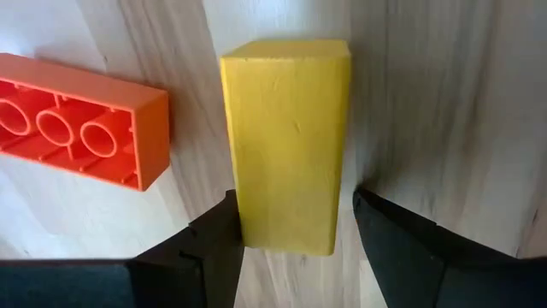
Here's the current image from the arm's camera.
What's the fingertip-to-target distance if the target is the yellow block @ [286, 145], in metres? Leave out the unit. 0.043
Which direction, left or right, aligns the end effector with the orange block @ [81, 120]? left
